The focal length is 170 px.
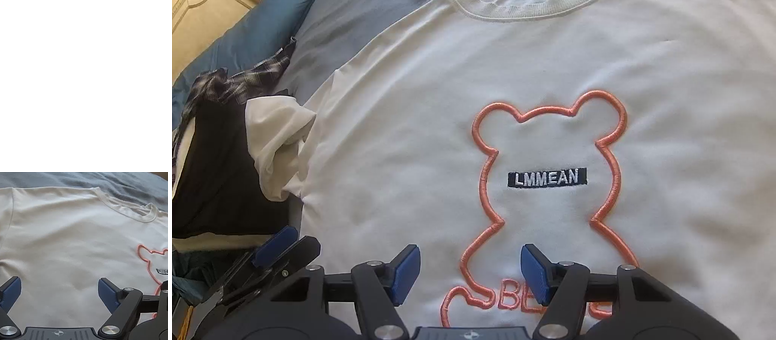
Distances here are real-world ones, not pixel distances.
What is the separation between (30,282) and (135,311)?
0.137m

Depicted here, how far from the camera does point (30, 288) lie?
0.608 ft

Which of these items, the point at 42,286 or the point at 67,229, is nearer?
the point at 42,286

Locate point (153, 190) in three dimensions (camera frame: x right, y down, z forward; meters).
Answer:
(0.296, -0.262, 0.645)

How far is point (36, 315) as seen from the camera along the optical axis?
6.63 inches

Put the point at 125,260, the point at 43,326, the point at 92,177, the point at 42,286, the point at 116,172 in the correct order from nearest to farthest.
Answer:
the point at 43,326, the point at 42,286, the point at 125,260, the point at 92,177, the point at 116,172

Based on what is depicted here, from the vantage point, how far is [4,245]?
0.205 metres

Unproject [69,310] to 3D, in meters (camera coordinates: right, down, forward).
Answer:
(-0.015, 0.061, 0.187)

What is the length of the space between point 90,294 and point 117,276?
0.056m

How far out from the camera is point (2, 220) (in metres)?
0.232

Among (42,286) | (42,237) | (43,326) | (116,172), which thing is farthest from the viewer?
(116,172)

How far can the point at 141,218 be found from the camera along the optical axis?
0.400m

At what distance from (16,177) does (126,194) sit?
32.2 cm

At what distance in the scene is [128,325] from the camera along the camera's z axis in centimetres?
7.2

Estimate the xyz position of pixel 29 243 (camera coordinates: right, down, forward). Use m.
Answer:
(-0.073, -0.016, 0.224)

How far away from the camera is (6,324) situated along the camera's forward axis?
6.3cm

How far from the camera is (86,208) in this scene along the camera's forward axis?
333 mm

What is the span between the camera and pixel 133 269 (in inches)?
10.47

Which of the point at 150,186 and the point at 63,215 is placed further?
the point at 150,186

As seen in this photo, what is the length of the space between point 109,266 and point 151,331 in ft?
0.630

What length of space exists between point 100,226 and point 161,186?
667 millimetres

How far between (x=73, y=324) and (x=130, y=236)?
0.207 metres

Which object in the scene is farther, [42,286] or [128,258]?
[128,258]
